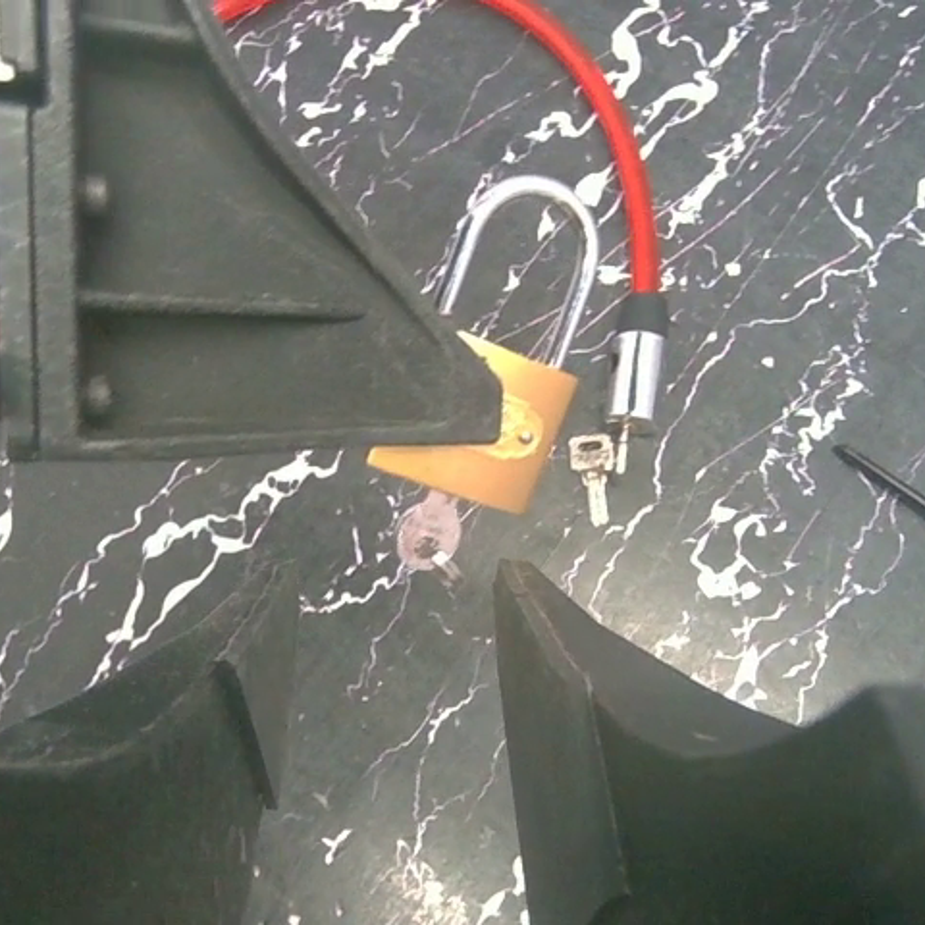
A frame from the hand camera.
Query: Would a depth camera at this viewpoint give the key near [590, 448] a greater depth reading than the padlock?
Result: yes
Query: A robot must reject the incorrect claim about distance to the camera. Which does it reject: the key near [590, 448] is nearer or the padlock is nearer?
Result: the key is nearer
